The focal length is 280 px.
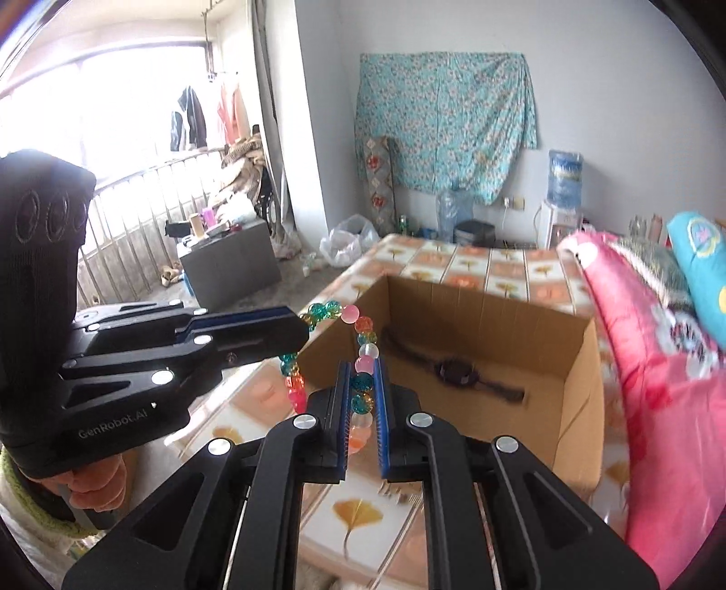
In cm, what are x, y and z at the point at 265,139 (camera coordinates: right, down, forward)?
(-63.6, -107.3, 157.0)

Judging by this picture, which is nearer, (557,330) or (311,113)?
(557,330)

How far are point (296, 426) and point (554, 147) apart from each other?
7.034 ft

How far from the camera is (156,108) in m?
1.475

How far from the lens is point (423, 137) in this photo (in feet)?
5.685

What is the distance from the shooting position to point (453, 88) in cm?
143.3

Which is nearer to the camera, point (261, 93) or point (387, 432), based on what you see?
point (387, 432)

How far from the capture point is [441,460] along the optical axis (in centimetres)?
6.4

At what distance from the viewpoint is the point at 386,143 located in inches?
68.62

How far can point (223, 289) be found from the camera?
150.4 cm

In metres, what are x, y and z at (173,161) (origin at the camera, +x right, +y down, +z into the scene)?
(-1.701, -1.254, 1.885)

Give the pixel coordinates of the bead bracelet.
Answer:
(361,338)

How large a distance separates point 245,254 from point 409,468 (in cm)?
161.6

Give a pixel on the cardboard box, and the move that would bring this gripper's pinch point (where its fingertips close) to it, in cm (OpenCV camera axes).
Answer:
(586, 386), offset (23.9, 5.6, 8.5)

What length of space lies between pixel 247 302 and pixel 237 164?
106.5 centimetres

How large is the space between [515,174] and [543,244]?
0.528m

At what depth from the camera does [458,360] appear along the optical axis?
0.377 m

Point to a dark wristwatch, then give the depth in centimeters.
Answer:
(456,372), 36.3 centimeters

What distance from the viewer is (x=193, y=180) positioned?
215.2 centimetres

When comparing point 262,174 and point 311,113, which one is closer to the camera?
point 311,113
